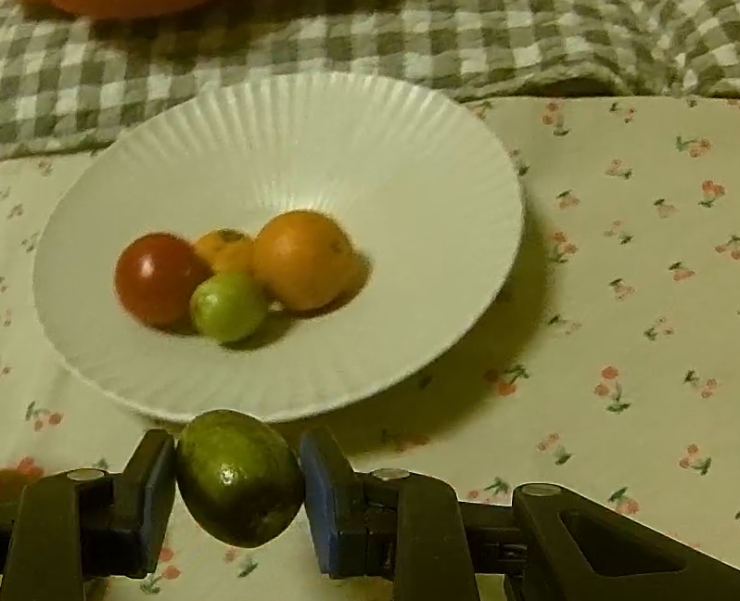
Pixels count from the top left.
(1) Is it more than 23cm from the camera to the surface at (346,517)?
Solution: No
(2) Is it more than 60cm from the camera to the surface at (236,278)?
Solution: No
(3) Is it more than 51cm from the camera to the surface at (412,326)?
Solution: No
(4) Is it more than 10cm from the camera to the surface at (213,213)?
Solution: Yes
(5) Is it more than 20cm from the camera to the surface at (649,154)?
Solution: Yes
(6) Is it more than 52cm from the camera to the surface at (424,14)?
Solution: No
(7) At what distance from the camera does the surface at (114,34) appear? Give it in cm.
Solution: Approximately 39.9cm
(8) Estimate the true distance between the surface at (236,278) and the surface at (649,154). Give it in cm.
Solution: Approximately 22.0cm
